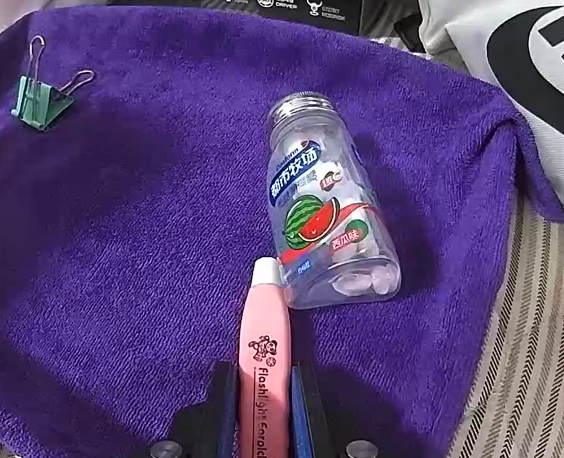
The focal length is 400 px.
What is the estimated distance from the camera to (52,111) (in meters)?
0.194

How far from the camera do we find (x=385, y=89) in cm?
17.3

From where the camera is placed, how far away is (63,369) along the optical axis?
125 millimetres

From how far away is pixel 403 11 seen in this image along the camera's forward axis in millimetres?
260

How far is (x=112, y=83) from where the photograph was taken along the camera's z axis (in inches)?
8.32

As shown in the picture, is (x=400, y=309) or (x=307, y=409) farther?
(x=400, y=309)

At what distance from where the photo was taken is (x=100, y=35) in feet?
0.713

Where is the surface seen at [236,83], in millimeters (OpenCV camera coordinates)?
(-23, -77, 199)

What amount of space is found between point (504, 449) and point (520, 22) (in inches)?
6.46

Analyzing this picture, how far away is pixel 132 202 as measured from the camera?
0.164 m

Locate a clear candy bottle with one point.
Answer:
(324, 208)

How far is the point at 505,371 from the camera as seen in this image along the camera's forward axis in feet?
0.412

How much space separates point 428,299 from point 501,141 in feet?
0.228

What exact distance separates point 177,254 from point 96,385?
0.192 feet

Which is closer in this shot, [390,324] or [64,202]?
[390,324]

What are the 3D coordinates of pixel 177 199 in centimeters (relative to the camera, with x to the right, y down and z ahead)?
(-4.4, -1.3, 16.4)

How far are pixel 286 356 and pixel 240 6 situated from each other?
9.38 inches

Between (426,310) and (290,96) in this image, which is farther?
(290,96)

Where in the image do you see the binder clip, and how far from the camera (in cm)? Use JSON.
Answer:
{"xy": [41, 98], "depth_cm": 19.0}

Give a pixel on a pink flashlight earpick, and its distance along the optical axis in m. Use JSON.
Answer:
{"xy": [264, 370], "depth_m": 0.114}
